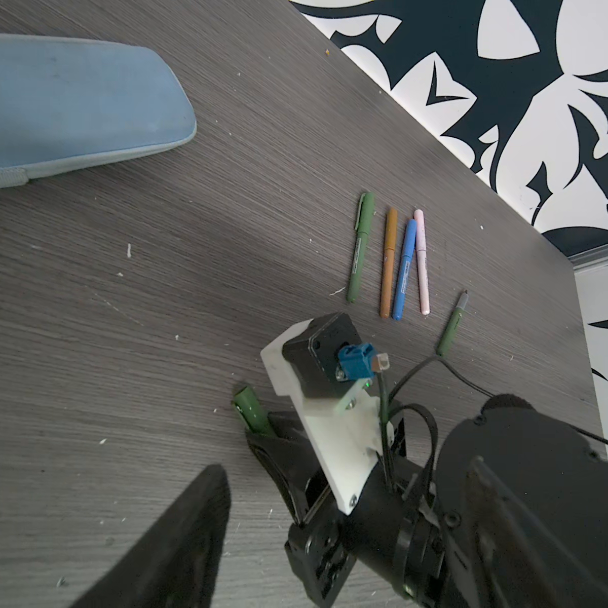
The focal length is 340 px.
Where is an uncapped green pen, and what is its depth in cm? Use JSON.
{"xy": [452, 324], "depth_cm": 45.9}
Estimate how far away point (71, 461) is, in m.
0.198
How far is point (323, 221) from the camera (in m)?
0.371
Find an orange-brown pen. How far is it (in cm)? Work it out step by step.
Position in the image: (388, 263)
Edge pixels: (383, 318), (392, 207)
Size in the image = √((392 - 383)² + (318 - 207)²) = 111 px
Physical size ≈ 14.2 cm
Depth = focal length · physical size / size in the image = 340 · 14.2 / 111 = 43.5 cm
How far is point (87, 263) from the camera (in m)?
0.228
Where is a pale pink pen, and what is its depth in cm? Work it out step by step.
Position in the image: (421, 262)
Edge pixels: (418, 209), (425, 316)
Size in the image = √((425 - 418)² + (316 - 209)²) = 107 px
Physical size ≈ 14.3 cm
Depth = focal length · physical size / size in the image = 340 · 14.3 / 107 = 45.4 cm
